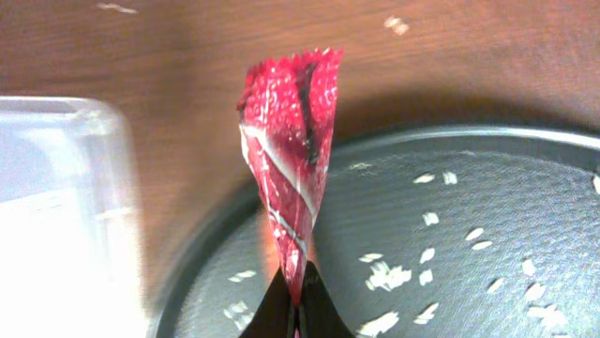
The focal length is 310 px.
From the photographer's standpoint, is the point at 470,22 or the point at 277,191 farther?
the point at 470,22

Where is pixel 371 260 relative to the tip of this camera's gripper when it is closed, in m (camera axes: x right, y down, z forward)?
(0.039, 0.015, 0.068)

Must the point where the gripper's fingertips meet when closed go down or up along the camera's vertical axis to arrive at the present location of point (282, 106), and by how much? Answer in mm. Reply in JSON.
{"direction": "up", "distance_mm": 51}

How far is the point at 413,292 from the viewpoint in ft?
0.528

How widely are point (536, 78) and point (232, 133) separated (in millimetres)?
154

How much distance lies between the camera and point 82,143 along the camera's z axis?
0.187 meters

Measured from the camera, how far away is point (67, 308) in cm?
21.0

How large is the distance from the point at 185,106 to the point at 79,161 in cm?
8.0

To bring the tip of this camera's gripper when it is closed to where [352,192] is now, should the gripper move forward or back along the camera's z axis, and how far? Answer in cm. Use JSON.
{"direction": "forward", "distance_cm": 6.4}

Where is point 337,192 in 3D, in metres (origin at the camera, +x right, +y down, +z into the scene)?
(0.019, 0.012, 0.161)

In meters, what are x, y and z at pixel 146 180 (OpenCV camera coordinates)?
(-0.095, 0.007, 0.188)

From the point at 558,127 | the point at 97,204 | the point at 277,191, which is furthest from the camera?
the point at 97,204

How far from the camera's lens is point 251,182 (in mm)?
174

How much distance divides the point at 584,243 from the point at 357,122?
0.120 m

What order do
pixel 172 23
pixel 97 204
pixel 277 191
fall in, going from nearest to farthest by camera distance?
pixel 277 191, pixel 172 23, pixel 97 204

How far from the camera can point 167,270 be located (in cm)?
19.0

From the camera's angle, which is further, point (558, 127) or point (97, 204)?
point (97, 204)

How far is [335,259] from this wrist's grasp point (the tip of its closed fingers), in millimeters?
76

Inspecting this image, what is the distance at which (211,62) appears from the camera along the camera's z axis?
0.554 feet

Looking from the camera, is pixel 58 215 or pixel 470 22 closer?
pixel 470 22

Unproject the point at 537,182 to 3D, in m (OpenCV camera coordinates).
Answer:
(0.111, 0.006, 0.141)

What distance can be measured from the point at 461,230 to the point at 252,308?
0.409 feet

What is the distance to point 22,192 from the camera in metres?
0.202

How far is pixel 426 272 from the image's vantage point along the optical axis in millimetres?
158

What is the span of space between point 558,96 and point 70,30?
0.876 feet

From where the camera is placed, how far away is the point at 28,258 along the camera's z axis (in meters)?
0.210

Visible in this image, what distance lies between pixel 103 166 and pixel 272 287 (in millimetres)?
165
